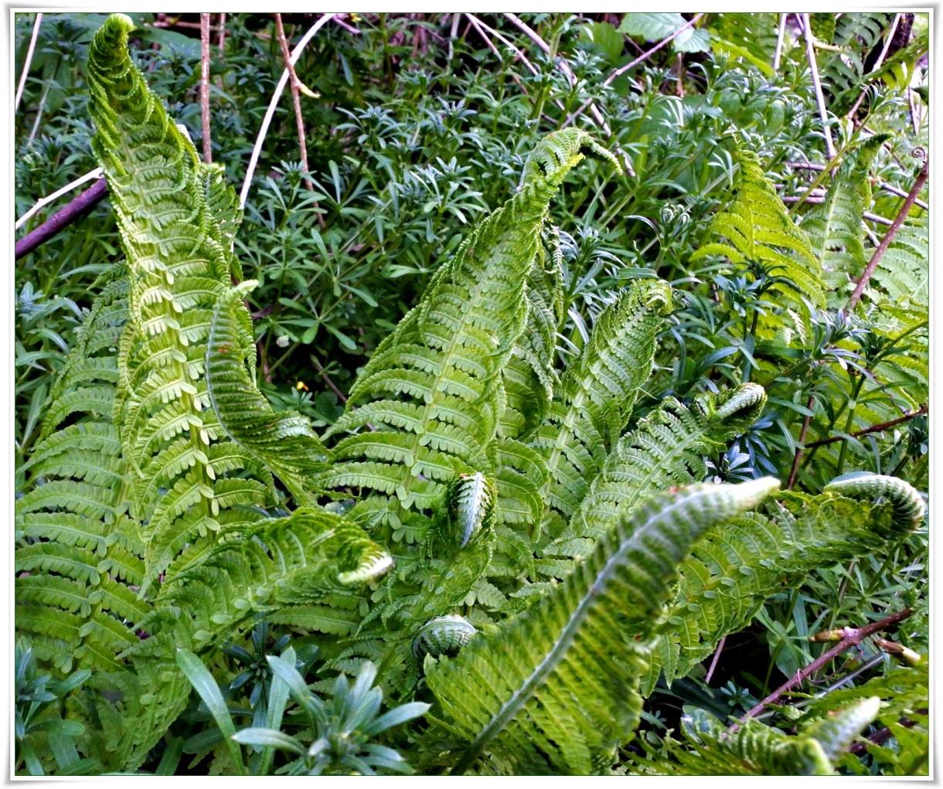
[INFO] depth of the dry pale stick seen at [274, 103]: 1.40 meters
[INFO] depth of the unfurling fern frond seen at [451, 351]: 1.09 meters
